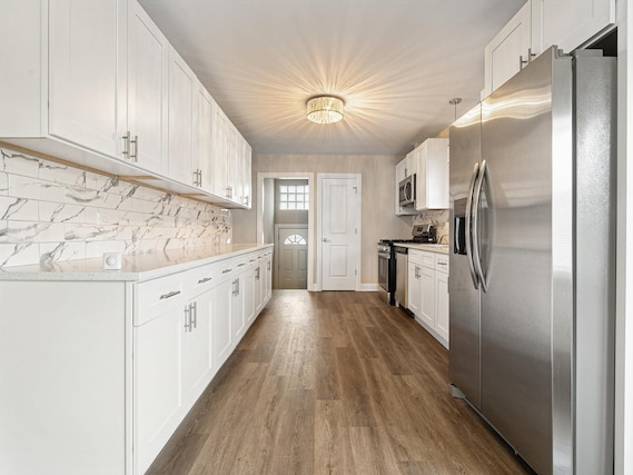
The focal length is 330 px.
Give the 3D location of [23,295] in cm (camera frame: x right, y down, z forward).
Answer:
(-114, 22, 128)

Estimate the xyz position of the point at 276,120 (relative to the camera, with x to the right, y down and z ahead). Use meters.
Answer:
(-0.51, -1.50, 4.17)

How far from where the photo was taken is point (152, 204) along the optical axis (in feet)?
8.77

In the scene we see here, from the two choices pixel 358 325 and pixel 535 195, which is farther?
pixel 358 325

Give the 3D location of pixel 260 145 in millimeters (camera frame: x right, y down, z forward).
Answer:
(-910, -1513, 5347)

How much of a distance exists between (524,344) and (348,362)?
1505 mm

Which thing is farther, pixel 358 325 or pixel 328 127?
pixel 328 127

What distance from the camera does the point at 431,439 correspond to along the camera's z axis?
5.52 feet

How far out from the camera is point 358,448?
162cm

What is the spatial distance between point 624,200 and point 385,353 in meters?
2.11

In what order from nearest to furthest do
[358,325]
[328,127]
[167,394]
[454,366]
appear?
1. [167,394]
2. [454,366]
3. [358,325]
4. [328,127]

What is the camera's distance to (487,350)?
67.6 inches

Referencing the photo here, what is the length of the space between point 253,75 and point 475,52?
1.91 meters

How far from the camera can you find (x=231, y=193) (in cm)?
381

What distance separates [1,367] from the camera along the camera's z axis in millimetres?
1286

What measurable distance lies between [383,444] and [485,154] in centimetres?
159

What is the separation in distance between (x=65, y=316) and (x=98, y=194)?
1010 millimetres

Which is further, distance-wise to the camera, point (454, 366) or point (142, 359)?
point (454, 366)

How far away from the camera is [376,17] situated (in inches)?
86.9

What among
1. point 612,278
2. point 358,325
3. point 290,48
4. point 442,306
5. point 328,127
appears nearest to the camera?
point 612,278

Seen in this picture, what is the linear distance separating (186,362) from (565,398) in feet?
5.77

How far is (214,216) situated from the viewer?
14.0 ft

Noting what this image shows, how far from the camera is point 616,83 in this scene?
4.18ft
